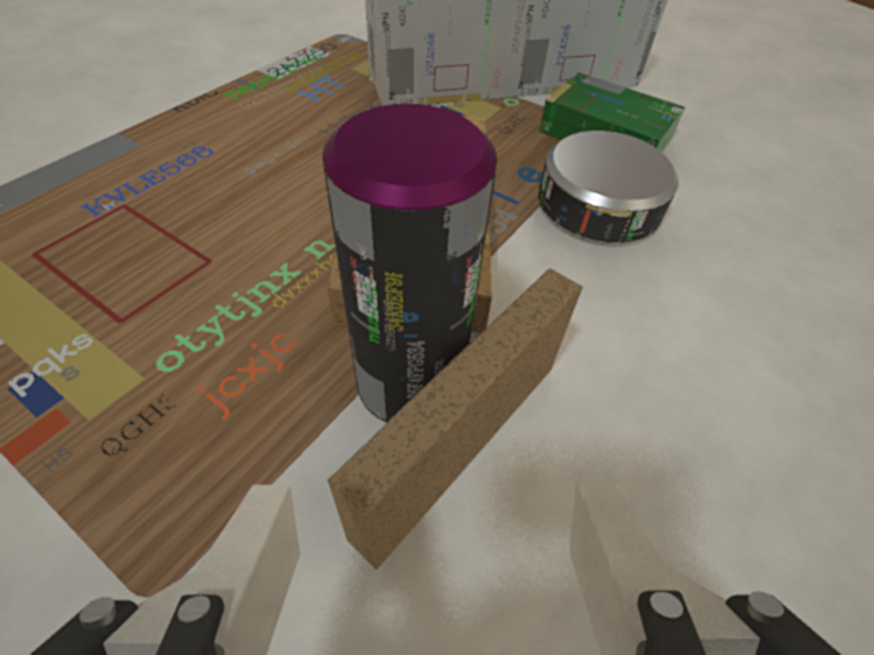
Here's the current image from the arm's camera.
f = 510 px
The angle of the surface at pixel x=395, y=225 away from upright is 0°.
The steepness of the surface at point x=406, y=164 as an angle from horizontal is 0°.
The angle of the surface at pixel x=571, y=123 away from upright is 0°.
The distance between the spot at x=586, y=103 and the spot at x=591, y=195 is 13 centimeters.
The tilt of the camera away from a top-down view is 39°.
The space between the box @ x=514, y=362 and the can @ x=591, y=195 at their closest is 10 centimeters.
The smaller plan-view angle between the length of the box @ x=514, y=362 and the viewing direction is 38°.
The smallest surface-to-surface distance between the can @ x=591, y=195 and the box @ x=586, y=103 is 2 centimeters.
